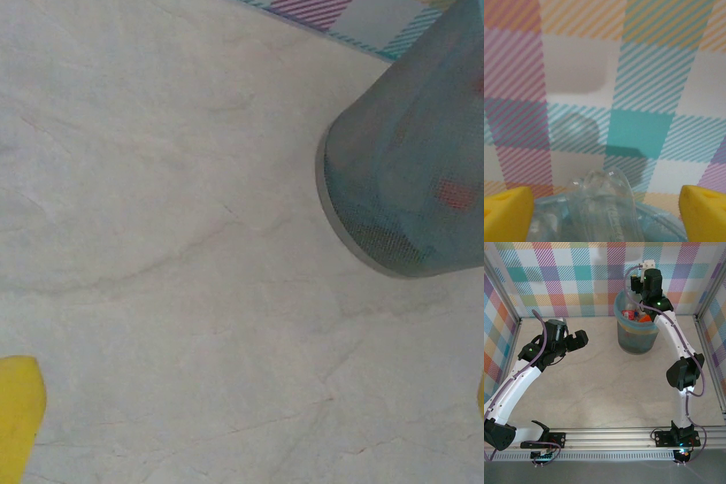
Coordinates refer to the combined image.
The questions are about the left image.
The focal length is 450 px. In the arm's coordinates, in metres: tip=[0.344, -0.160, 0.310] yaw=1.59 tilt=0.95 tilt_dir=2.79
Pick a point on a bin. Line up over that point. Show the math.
Bin: pixel (438, 164)
Spot straight below the gripper: (81, 397)
Error right in the picture ≈ 0.218 m
Error up in the picture ≈ 0.164 m
Picture right, in the arm's axes = (cos(yaw), sin(yaw)) = (cos(1.59), sin(1.59)) = (-0.019, 1.000)
Picture up, in the arm's axes = (-sin(yaw), cos(yaw)) = (-1.000, -0.019)
Move = error right * picture right + error up * picture up = 0.218 * (-0.019, 1.000) + 0.164 * (-1.000, -0.019) = (-0.168, 0.215) m
New position = tip + move = (0.344, -0.160) + (-0.168, 0.215) = (0.176, 0.055) m
Length of the move = sqrt((-0.168)^2 + 0.215^2) = 0.273 m
Lined up already (within 0.02 m)? 0.273 >= 0.02, so no
